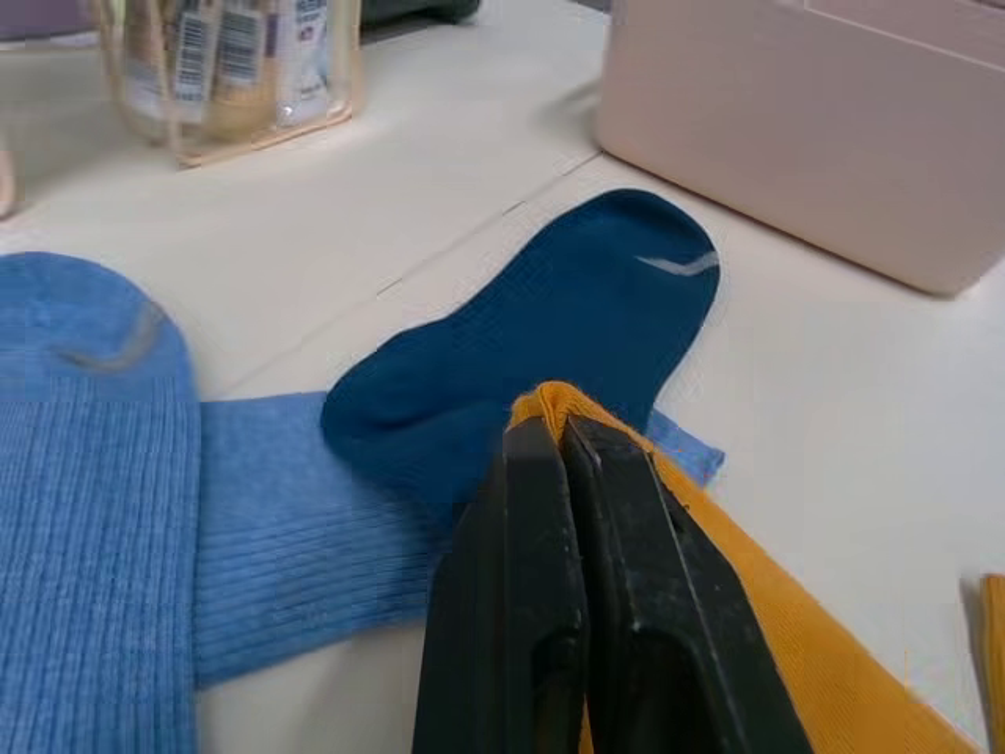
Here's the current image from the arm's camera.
For the light blue sock at (311,558), the width is 2.2 in.
From where the picture was taken, the light blue sock at (311,558) is about 5.8 in away.
